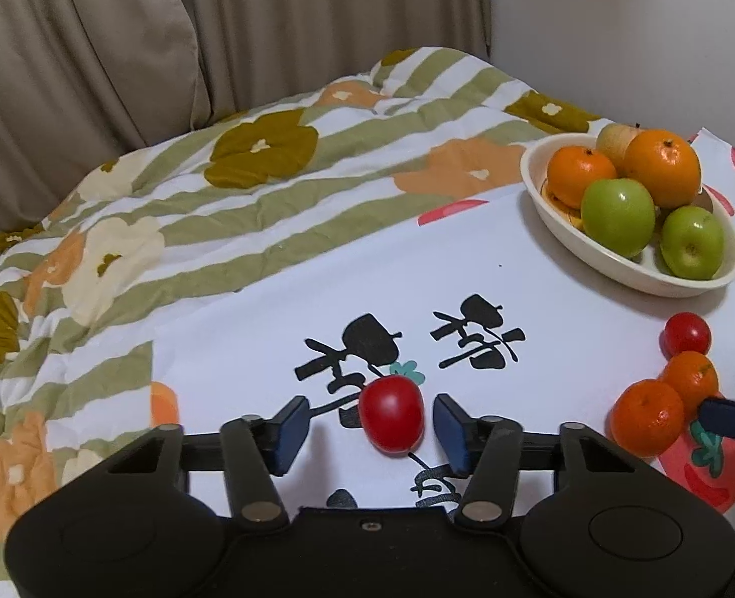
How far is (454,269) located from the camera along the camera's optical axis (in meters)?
0.239

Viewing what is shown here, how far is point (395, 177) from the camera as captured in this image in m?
0.634

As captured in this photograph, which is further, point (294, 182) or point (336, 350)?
point (294, 182)

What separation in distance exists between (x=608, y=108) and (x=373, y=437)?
118.8 cm

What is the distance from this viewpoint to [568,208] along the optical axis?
25.6 centimetres

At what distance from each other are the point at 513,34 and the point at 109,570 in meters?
1.500

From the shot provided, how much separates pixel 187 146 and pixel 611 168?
0.923 m

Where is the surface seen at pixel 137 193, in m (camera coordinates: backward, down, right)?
(-0.793, -0.273, -0.579)

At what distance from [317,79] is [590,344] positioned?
1227 mm

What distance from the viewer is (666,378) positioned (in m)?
0.147

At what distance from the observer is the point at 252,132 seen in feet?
2.559

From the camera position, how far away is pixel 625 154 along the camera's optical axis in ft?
0.685

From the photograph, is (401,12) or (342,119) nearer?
(342,119)

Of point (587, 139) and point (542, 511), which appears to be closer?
point (542, 511)

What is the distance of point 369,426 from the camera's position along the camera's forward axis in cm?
15.8

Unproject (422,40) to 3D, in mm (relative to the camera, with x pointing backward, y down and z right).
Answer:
(-1135, -956, 200)

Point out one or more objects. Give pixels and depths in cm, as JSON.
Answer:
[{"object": "white printed cloth", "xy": [478, 282], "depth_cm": 22.9}, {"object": "red tomato", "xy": [391, 413], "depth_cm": 15.6}]

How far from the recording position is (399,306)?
22.4 centimetres
